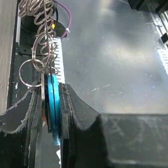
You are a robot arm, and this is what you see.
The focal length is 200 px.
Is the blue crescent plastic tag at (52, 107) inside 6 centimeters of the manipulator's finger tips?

Yes.

